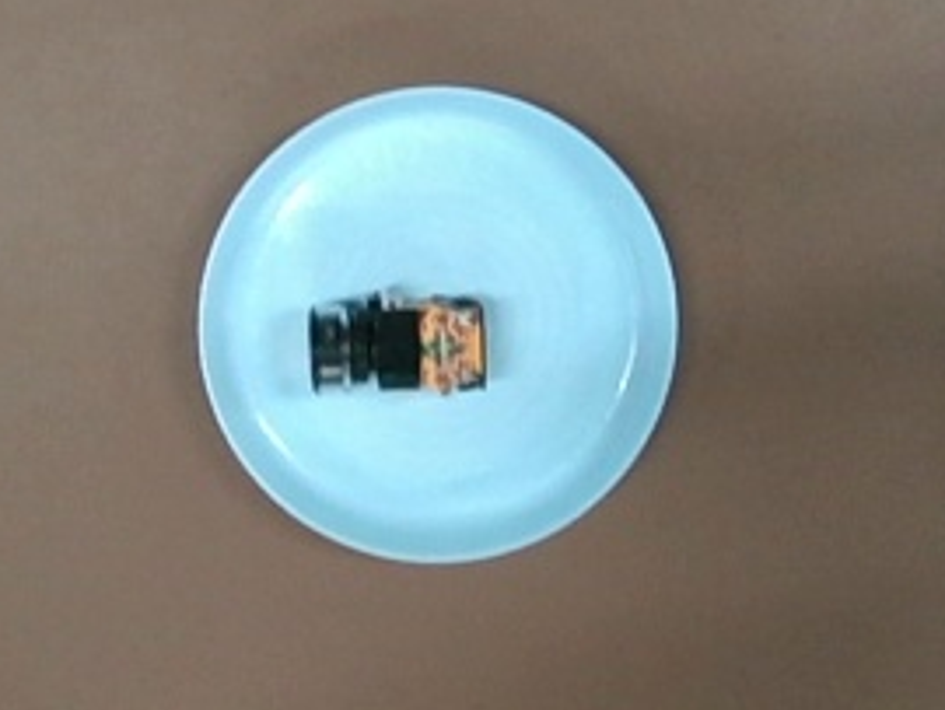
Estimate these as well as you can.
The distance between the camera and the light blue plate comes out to 53.0 centimetres.
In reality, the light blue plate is 18.6 centimetres wide.
